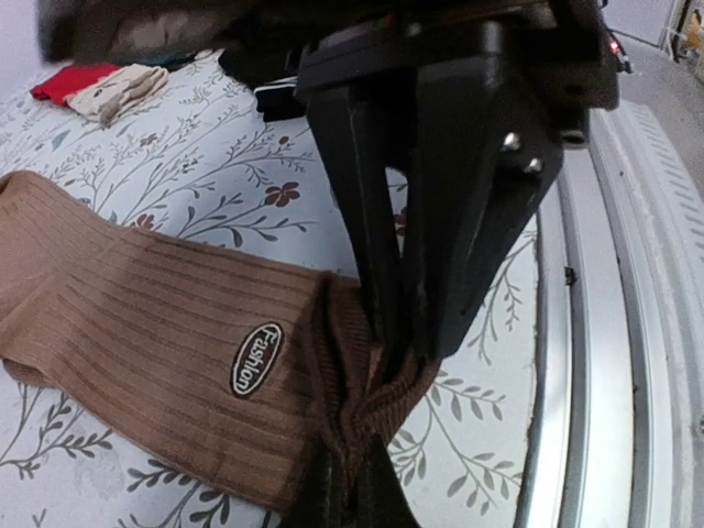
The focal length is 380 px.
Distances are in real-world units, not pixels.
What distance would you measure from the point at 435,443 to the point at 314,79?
115mm

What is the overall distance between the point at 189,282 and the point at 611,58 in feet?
0.52

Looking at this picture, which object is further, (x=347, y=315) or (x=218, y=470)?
(x=347, y=315)

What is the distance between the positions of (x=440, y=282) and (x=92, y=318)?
0.13 m

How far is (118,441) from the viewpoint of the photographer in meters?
0.10

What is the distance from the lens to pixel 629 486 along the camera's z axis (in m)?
0.09

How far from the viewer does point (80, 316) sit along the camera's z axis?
12.9 centimetres

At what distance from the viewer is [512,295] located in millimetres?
136

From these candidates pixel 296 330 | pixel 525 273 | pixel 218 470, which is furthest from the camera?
pixel 525 273

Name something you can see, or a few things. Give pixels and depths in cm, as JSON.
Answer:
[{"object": "socks", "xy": [132, 319], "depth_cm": 12.8}]

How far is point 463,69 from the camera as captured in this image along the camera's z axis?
7.0 centimetres

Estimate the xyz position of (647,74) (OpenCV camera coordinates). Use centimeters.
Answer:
(34.8, -21.6, 30.3)

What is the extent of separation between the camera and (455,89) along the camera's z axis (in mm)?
71

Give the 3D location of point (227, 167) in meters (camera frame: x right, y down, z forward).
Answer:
(-0.066, -0.050, 0.192)

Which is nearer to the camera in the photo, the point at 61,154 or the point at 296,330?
the point at 296,330

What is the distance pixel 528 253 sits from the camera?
14.9 cm

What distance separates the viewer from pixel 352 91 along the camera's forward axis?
0.306ft

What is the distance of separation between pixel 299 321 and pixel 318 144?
0.06m
